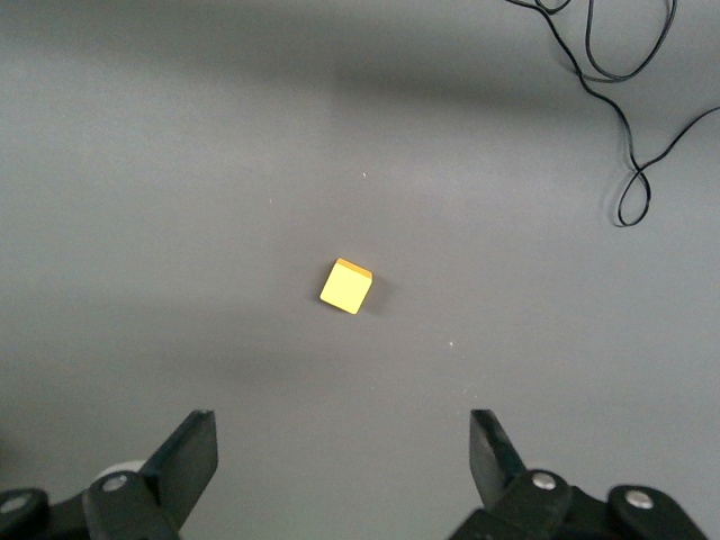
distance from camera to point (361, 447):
0.63 meters
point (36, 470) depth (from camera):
0.64 meters
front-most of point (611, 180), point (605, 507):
point (605, 507)
